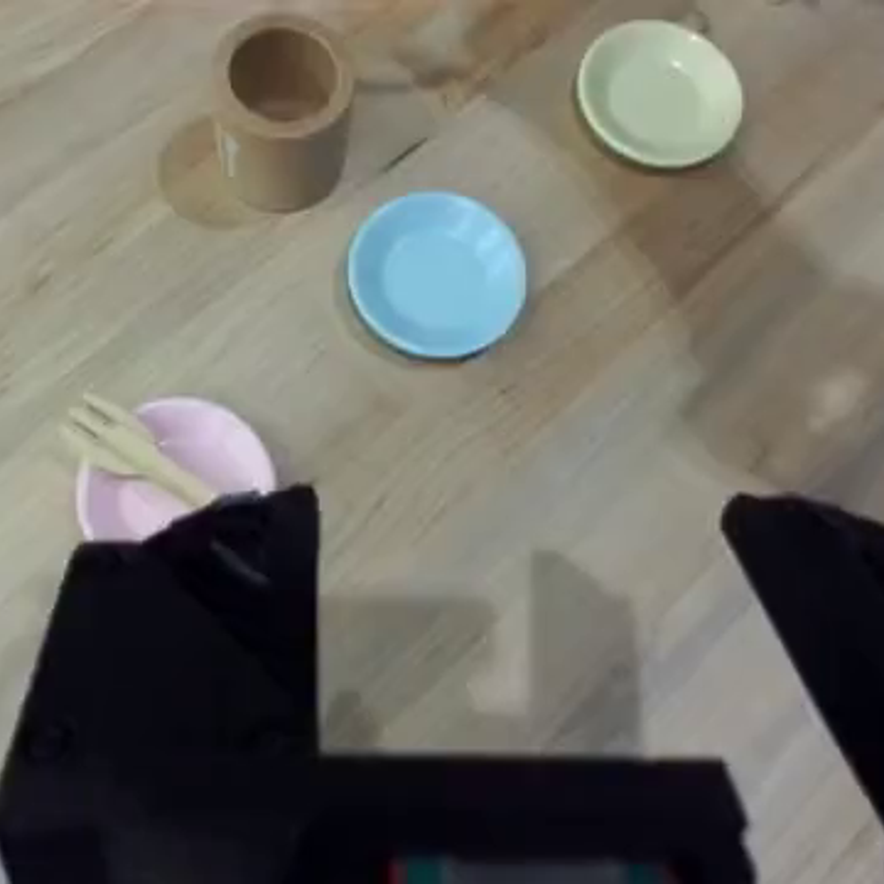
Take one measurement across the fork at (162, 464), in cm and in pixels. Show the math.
Actual size ≈ 6.9 cm
Edge pixels: (65, 415), (216, 491)
Size in pixels = sqrt((216 - 65)^2 + (491 - 415)^2) = 169 px
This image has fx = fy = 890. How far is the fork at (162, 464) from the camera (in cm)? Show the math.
Distance = focal length * actual size / size in pixels = 890 * 6.9 / 169 = 36.3 cm
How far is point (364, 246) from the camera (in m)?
0.395
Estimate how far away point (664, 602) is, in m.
0.373
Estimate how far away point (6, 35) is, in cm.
41.9
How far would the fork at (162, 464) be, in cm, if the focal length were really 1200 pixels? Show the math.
Distance = focal length * actual size / size in pixels = 1200 * 6.9 / 169 = 49.0 cm
